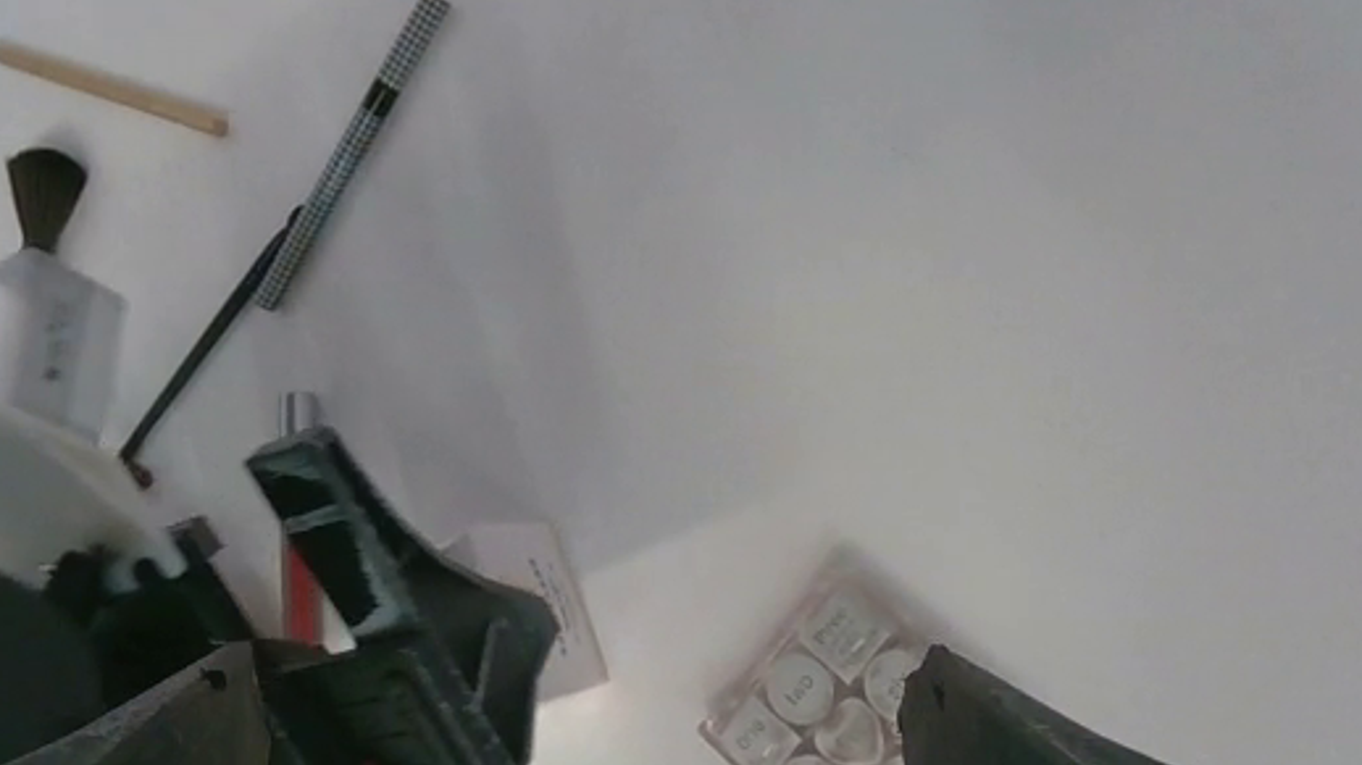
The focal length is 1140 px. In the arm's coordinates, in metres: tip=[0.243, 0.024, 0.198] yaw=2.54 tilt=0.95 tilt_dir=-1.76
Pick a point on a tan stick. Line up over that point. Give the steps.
Tan stick: pixel (88, 80)
Spot straight below the gripper: (917, 563)
Offset right in the image ≈ -0.347 m
Offset up in the image ≈ 0.190 m
Image right, in the arm's axes = (cos(yaw), sin(yaw)) = (cos(2.54), sin(2.54)) = (-0.824, 0.566)
Image up, in the arm's axes = (-sin(yaw), cos(yaw)) = (-0.566, -0.824)
Move = offset right × image right + offset up × image up = -0.347 × (-0.824, 0.566) + 0.190 × (-0.566, -0.824) = (0.178, -0.353) m
New position = tip + move = (0.243, 0.024) + (0.178, -0.353) = (0.421, -0.329) m
Distance to move = √(0.178² + (-0.353)²) = 0.395 m
Lined up to begin with (within 0.02 m)? 0.395 ≥ 0.02, so no
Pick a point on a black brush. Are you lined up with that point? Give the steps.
Black brush: pixel (48, 177)
Spot straight below the gripper: (917, 563)
Offset right in the image ≈ -0.360 m
Offset up in the image ≈ 0.147 m
Image right, in the arm's axes = (cos(yaw), sin(yaw)) = (cos(2.54), sin(2.54)) = (-0.824, 0.566)
Image up, in the arm's axes = (-sin(yaw), cos(yaw)) = (-0.566, -0.824)
Move = offset right × image right + offset up × image up = -0.360 × (-0.824, 0.566) + 0.147 × (-0.566, -0.824) = (0.213, -0.325) m
New position = tip + move = (0.243, 0.024) + (0.213, -0.325) = (0.456, -0.301) m
Distance to move = √(0.213² + (-0.325)²) = 0.389 m
Lined up (within 0.02 m)? 0.389 ≥ 0.02, so no
